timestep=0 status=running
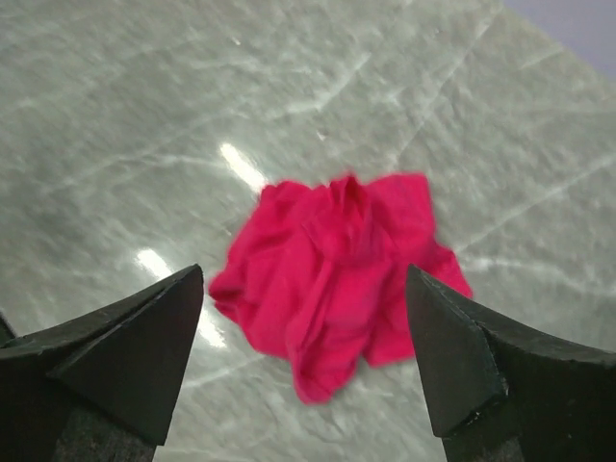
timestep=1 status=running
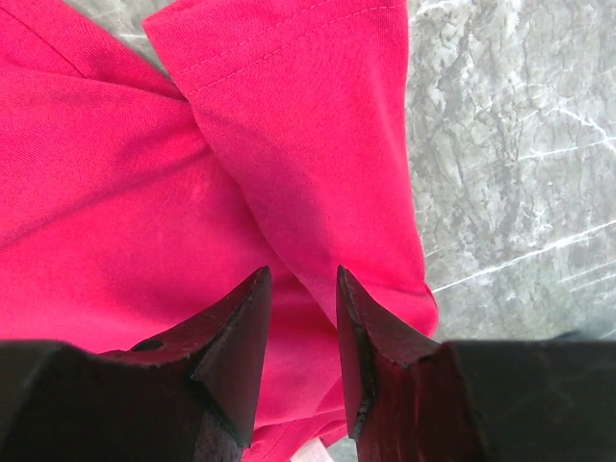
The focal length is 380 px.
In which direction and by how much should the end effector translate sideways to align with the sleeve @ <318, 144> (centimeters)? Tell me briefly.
Looks like 0.6 cm right.

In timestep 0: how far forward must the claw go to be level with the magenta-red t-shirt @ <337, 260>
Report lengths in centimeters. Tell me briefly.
Approx. 11.4 cm.

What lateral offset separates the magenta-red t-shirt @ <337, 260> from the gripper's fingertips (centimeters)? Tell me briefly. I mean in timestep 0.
For the magenta-red t-shirt @ <337, 260>: 2.4 cm right.

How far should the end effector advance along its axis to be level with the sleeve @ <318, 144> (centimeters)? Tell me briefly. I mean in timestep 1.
Looks like 3.1 cm.

